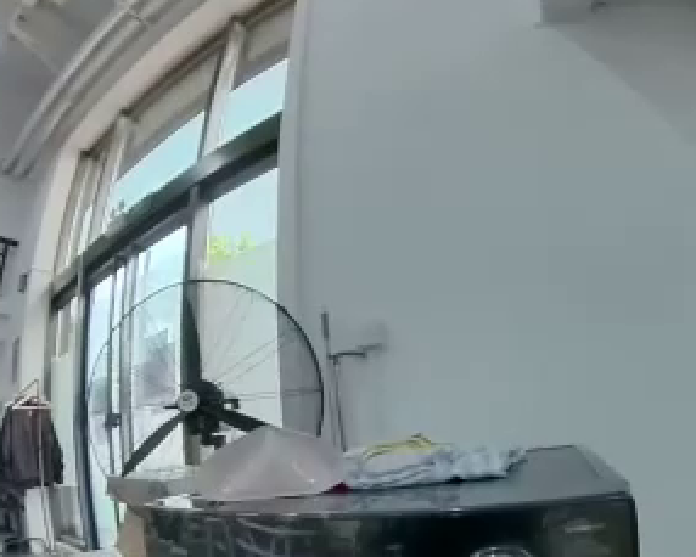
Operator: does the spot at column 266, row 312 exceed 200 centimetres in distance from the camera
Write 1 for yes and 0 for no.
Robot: 0
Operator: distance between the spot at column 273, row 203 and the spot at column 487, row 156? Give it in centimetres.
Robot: 116.6
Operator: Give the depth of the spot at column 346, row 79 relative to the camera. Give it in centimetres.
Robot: 161.7
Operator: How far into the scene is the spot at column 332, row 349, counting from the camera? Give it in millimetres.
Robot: 1187
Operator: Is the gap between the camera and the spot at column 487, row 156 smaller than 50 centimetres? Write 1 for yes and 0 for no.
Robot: 0
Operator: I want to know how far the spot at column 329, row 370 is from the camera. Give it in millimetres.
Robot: 1161
